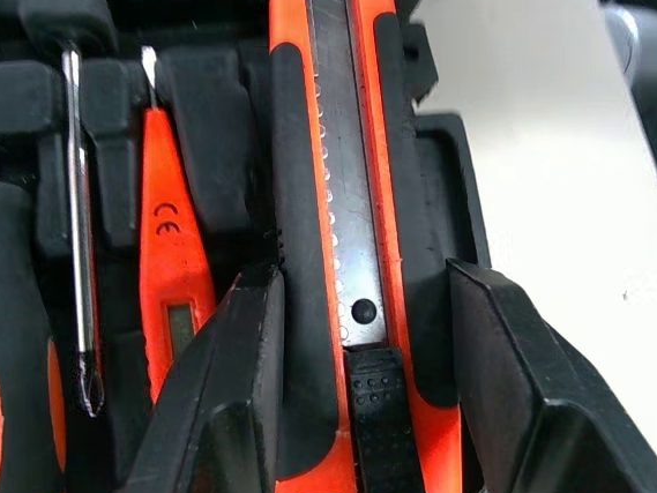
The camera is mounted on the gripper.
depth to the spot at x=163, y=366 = 10.1 centimetres
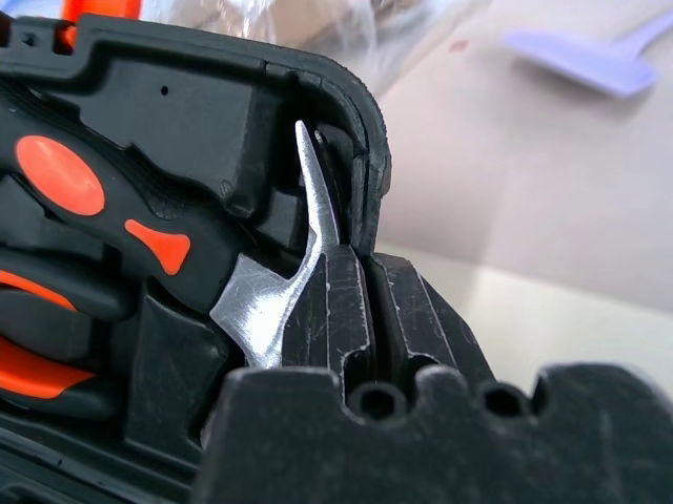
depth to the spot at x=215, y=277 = 12.5 centimetres
